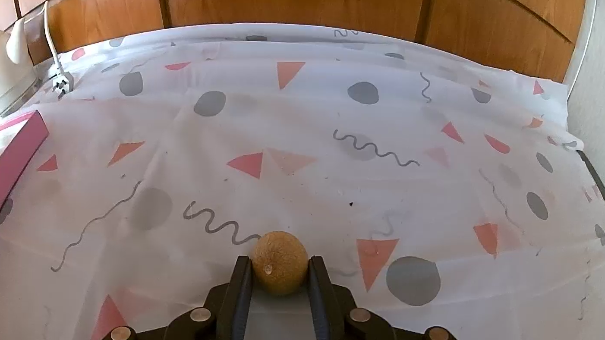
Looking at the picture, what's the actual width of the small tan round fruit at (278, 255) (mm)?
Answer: 24 mm
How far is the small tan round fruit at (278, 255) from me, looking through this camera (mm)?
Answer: 110 mm
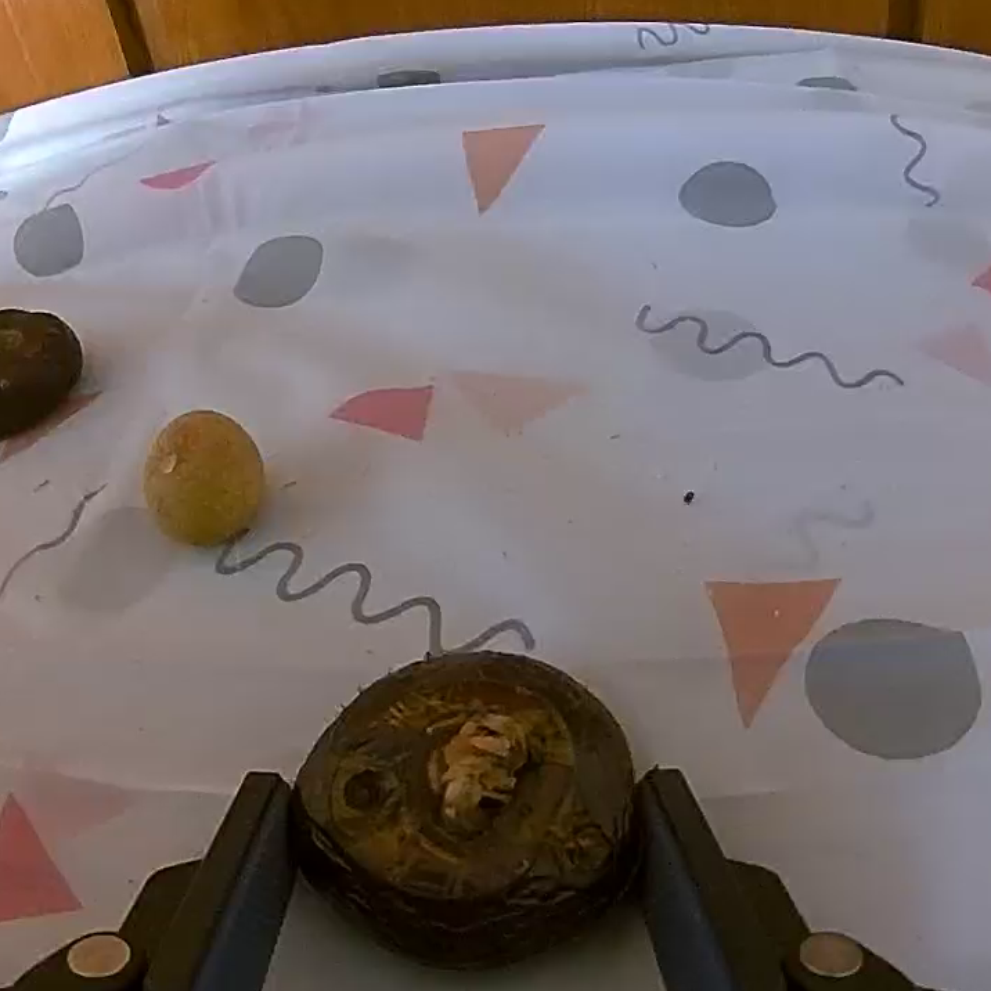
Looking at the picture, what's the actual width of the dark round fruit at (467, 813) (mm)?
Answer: 43 mm
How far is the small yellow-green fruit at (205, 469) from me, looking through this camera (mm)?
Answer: 161 mm
